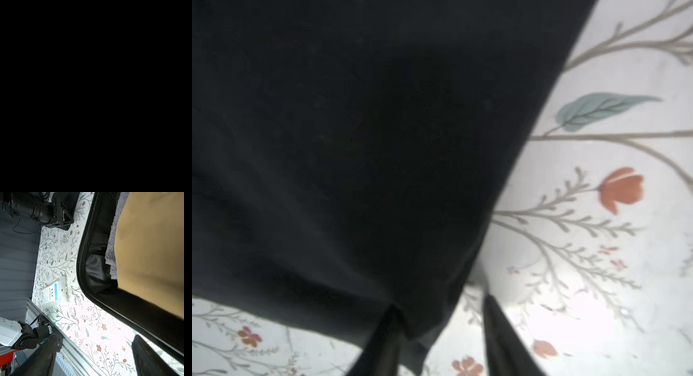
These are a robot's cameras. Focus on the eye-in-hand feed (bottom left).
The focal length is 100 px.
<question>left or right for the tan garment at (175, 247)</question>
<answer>right</answer>
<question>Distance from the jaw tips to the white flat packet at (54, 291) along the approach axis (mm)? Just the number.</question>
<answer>292</answer>
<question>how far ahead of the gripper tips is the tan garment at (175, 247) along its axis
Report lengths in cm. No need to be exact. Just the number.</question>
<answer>6</answer>
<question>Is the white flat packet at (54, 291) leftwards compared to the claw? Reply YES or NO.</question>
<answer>YES</answer>
